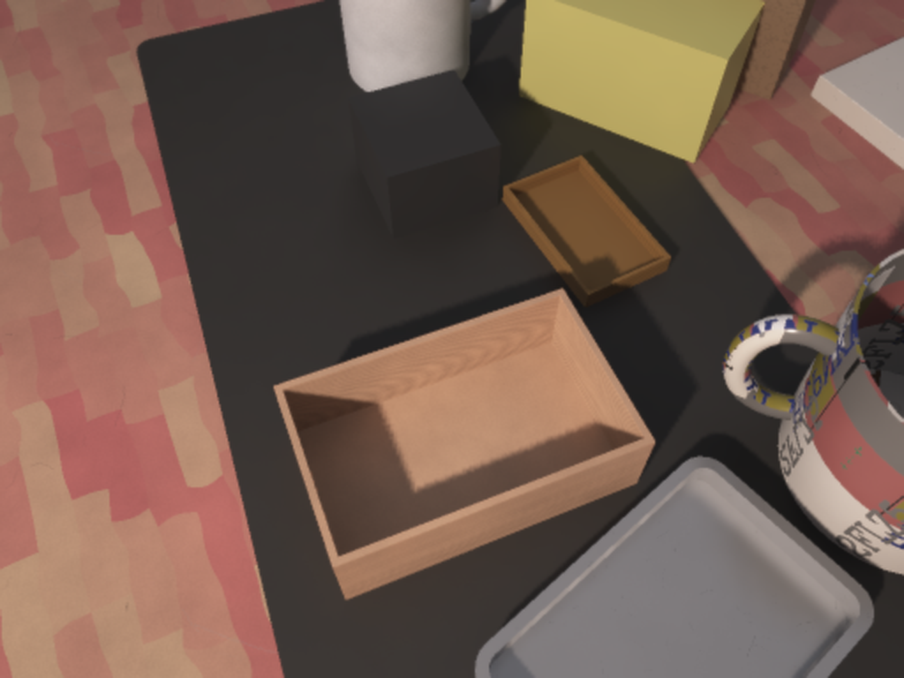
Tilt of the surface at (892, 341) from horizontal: 87 degrees
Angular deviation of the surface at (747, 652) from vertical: 90 degrees
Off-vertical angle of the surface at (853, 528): 3 degrees
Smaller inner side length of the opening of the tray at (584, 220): 4.2 centimeters
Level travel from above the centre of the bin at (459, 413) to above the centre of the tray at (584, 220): 13.2 centimeters
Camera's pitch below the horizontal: 56 degrees
